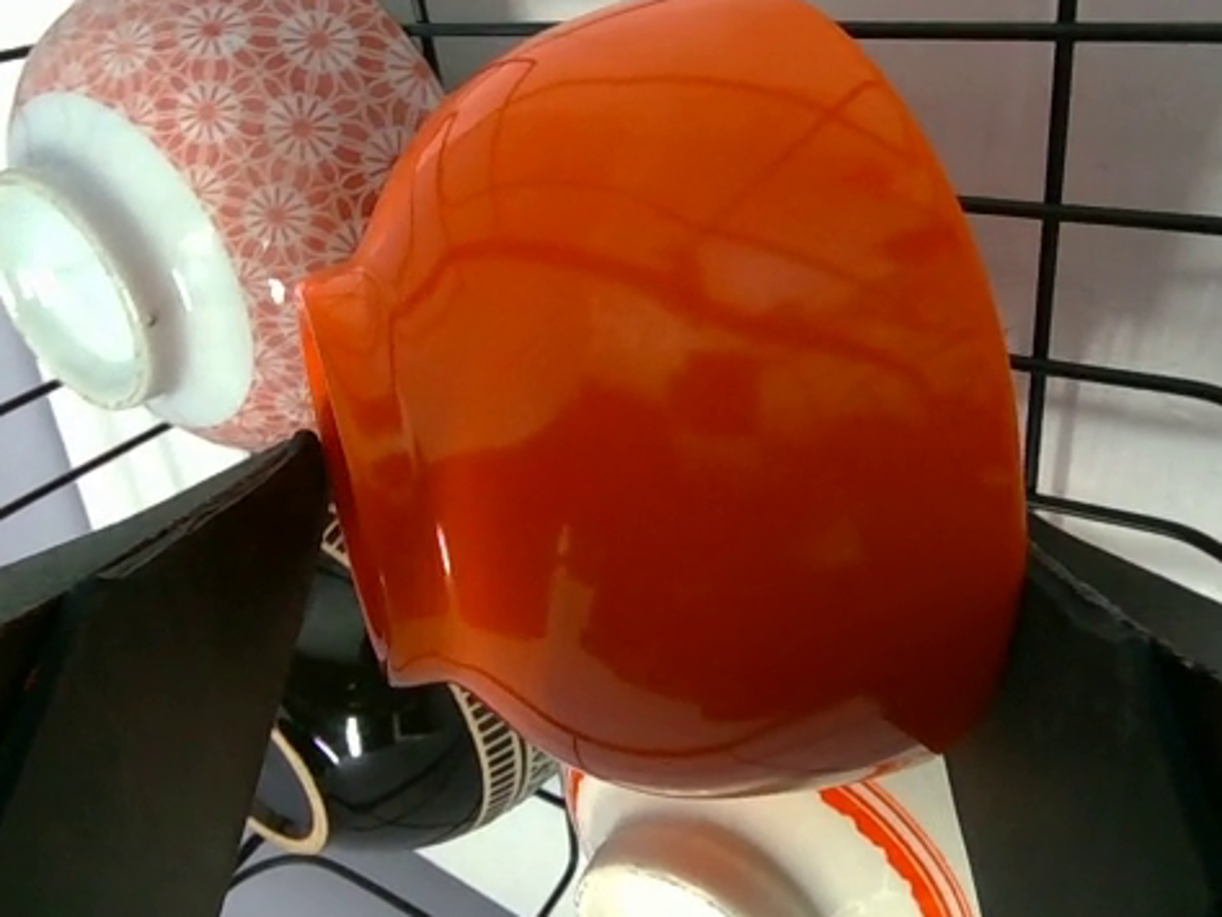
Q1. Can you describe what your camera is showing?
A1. A large glossy orange bowl lies on its side between my dark gripper fingers, with a pink floral bowl, a black cup-like piece with a handle and striped band, and a white bowl with red bands around it, and black wire rack bars behind.

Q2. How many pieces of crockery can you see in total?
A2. Four pieces

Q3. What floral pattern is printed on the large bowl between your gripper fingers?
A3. There is no floral pattern on that bowl; its outside is plain glossy orange.

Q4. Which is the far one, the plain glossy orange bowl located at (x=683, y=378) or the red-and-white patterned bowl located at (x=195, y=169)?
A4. red-and-white patterned bowl

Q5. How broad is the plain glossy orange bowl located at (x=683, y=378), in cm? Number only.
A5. 7.1

